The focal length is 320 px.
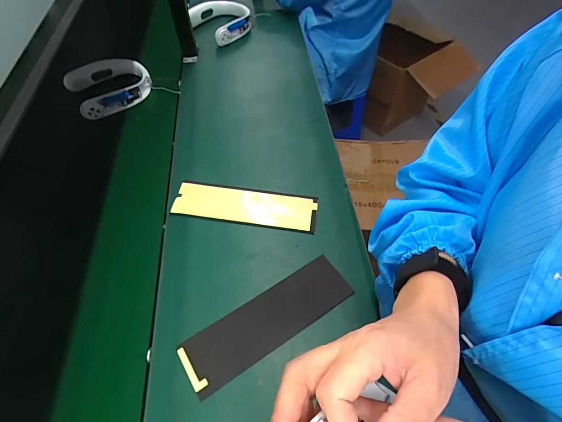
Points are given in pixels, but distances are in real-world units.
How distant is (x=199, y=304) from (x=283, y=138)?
1.552ft

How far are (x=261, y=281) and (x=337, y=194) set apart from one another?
25.8 centimetres

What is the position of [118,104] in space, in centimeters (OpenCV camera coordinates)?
(-43.3, -28.3, 85.6)

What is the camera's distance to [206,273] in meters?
0.598

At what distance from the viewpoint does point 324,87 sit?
144.2cm

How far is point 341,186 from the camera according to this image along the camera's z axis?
0.717 metres

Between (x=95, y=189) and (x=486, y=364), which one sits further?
(x=95, y=189)

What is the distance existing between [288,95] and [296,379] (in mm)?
861

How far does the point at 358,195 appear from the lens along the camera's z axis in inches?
45.86

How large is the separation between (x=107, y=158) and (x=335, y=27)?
100.8 cm

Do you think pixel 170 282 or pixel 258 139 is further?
pixel 258 139

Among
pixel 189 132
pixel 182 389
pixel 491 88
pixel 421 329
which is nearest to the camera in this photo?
pixel 421 329

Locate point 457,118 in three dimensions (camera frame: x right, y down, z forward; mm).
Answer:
(186, -97, 338)

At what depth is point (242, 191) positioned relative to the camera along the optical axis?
2.286 feet

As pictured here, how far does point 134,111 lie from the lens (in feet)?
2.959

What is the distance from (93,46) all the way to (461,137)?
5.470 feet

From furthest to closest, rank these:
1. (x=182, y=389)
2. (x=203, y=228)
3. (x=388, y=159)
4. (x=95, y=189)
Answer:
(x=388, y=159)
(x=95, y=189)
(x=203, y=228)
(x=182, y=389)

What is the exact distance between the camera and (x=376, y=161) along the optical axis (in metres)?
1.280

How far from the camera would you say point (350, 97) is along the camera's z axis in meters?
1.618

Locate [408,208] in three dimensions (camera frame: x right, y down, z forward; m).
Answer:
(0.128, -0.003, 0.321)

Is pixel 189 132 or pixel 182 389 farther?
pixel 189 132

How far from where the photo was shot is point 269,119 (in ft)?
2.843

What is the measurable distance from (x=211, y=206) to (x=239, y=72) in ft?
1.710
